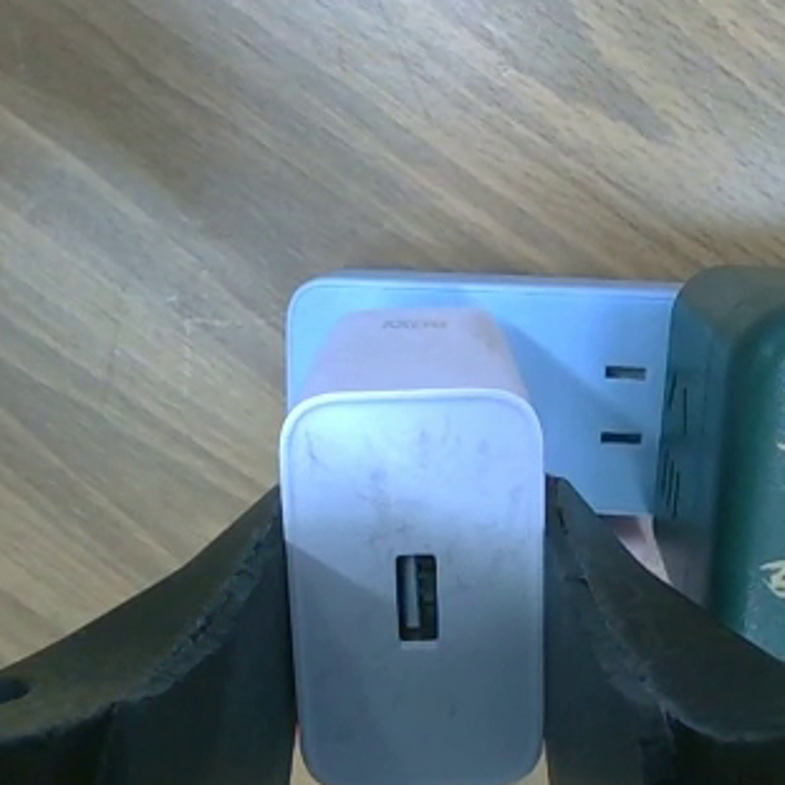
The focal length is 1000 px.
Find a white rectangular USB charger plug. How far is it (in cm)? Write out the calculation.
Location: (417, 609)
Endpoints: (289, 550), (541, 550)
Size in pixels = 541 − 289 = 252 px
True size ≈ 3.1 cm
Distance from the camera = focal length × true size / size in pixels = 1000 × 3.1 / 252 = 12.3 cm
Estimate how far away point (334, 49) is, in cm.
20.5
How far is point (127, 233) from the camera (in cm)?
21.6
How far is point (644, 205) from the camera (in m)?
0.207
